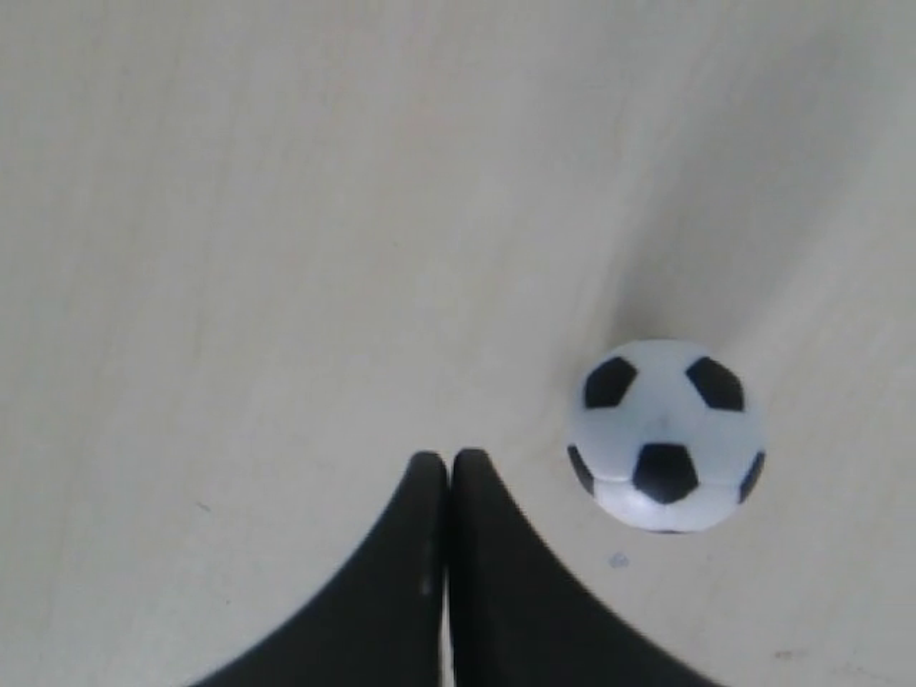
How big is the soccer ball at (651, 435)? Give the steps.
Actual size: about 3.2 cm
Edge pixels: (567, 435), (765, 435)
Size in pixels = 765 - 567 = 198 px
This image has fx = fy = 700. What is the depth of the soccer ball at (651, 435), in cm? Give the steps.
Distance from the camera = focal length * actual size / size in pixels = 700 * 3.2 / 198 = 11.3 cm
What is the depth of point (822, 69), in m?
0.129
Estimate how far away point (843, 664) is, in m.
0.170
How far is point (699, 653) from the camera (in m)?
0.167
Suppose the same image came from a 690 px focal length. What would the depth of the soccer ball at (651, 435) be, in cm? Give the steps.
Distance from the camera = focal length * actual size / size in pixels = 690 * 3.2 / 198 = 11.2 cm
